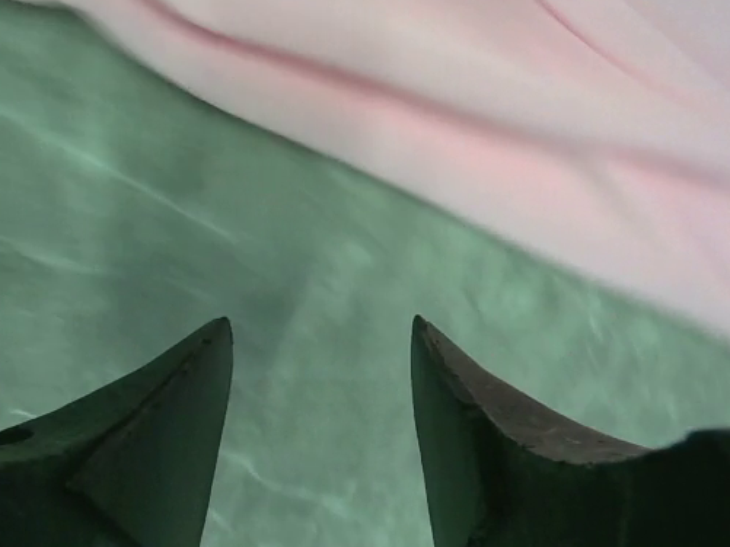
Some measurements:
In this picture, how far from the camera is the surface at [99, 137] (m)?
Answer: 0.158 meters
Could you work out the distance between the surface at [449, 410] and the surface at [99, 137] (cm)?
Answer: 12.4 centimeters
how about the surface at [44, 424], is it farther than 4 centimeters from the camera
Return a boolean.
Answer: True
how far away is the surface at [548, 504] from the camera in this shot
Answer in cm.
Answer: 5.3 centimeters
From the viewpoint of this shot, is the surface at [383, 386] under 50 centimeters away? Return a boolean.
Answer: True
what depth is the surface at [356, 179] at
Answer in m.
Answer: 0.192 meters
